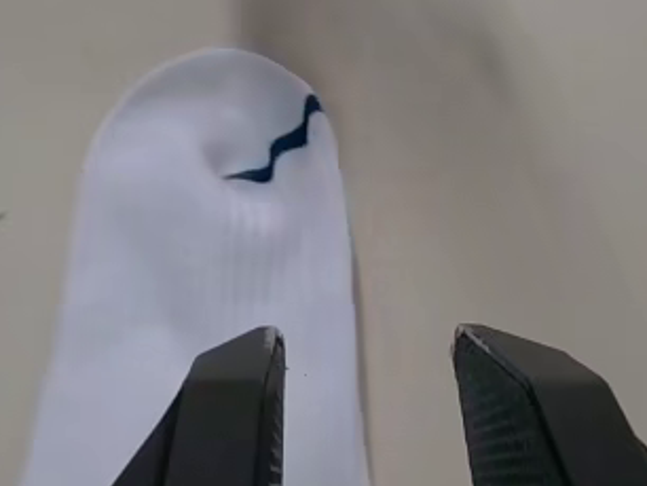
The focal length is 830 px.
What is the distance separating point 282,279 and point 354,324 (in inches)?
0.88

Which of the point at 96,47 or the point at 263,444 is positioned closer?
the point at 263,444

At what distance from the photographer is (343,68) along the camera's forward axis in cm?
27.3

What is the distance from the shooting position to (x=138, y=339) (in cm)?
20.3

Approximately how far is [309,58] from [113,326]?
118 mm

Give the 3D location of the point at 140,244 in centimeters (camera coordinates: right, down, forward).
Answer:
(-4.9, 0.0, 22.0)

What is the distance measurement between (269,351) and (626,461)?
0.04 meters

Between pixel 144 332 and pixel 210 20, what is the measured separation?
129mm

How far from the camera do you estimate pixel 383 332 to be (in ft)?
0.69

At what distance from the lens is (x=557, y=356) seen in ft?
0.28

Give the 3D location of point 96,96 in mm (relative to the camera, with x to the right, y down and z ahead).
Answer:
(-72, -46, 260)

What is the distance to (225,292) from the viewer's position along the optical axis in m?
0.21

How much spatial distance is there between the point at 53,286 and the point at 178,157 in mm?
52

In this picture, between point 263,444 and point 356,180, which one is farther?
point 356,180

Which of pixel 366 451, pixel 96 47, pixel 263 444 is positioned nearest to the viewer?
pixel 263 444

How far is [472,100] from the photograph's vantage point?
26.6cm

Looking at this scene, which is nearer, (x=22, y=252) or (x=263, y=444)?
(x=263, y=444)

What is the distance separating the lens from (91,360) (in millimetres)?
200

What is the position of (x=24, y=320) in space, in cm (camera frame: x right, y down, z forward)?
(-7.7, 2.0, 21.0)

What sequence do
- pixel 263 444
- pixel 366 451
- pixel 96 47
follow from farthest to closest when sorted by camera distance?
1. pixel 96 47
2. pixel 366 451
3. pixel 263 444

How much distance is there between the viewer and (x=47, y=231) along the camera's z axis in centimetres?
22.7

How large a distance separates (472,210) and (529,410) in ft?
0.54

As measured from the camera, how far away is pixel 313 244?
0.732 feet
